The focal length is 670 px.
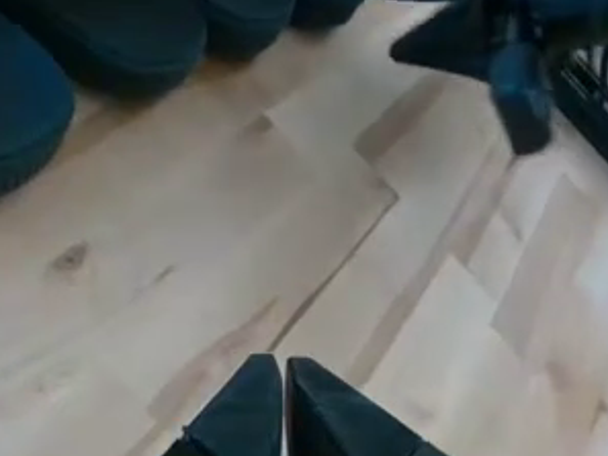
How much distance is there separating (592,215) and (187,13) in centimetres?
37.7

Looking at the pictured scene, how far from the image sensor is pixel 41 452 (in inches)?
8.16

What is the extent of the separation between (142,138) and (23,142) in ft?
0.27

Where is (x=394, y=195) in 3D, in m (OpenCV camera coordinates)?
(0.052, -0.019, 0.404)

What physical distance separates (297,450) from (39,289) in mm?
177

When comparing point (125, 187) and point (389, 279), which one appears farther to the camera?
point (389, 279)

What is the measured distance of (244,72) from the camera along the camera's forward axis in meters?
0.38

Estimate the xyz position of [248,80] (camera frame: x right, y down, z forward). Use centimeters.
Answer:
(-3.2, -8.2, 37.3)

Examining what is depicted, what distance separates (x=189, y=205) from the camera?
301mm

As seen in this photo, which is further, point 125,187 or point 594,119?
point 594,119

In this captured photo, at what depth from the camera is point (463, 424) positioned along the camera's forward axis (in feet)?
1.12

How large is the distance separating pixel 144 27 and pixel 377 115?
7.19 inches

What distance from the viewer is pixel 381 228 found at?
14.99 inches

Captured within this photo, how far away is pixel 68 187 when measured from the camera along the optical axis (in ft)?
0.87

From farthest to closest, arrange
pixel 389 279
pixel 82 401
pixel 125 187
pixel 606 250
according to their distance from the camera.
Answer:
pixel 606 250, pixel 389 279, pixel 125 187, pixel 82 401

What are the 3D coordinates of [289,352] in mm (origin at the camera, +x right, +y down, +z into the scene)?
(-7, 56, 295)

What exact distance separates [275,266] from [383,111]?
17.1 centimetres

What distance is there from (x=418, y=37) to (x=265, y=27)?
0.13 m

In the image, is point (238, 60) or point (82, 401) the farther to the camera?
point (238, 60)

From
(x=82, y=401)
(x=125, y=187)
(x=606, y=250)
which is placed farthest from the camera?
(x=606, y=250)

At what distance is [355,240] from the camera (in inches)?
14.23

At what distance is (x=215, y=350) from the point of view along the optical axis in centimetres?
27.1

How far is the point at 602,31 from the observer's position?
1.236 ft
